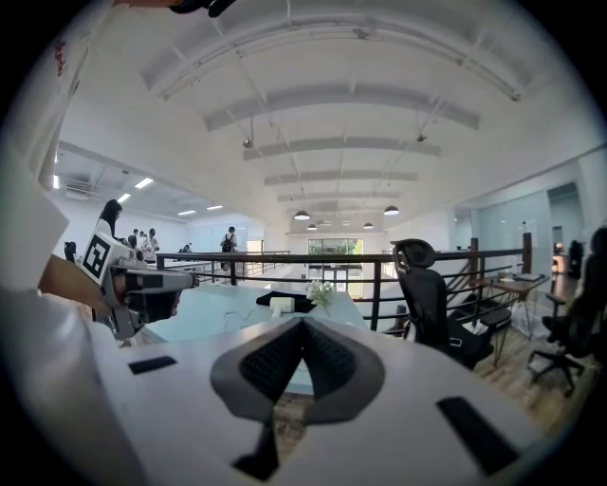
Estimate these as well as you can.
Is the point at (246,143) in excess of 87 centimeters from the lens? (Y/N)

Y

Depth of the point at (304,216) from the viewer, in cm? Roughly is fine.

approx. 453 centimeters

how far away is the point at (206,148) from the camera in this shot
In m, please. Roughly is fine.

approx. 2.53 meters

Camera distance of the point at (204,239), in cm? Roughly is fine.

approx. 520 centimeters

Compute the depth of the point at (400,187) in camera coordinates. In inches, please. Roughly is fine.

approx. 189 inches

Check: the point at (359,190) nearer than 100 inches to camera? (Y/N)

N

